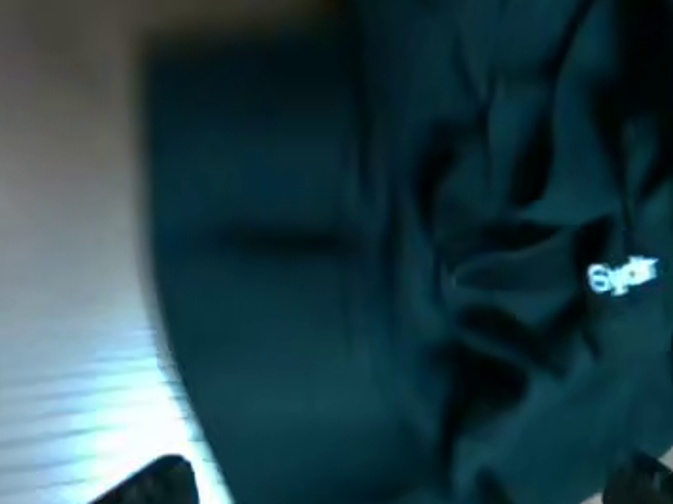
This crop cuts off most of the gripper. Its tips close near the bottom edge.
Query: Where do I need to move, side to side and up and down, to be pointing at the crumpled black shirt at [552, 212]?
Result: 5 cm right, 0 cm up
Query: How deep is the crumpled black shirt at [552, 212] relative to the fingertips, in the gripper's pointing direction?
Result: 12 cm
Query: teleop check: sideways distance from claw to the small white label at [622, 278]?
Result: 8 cm right
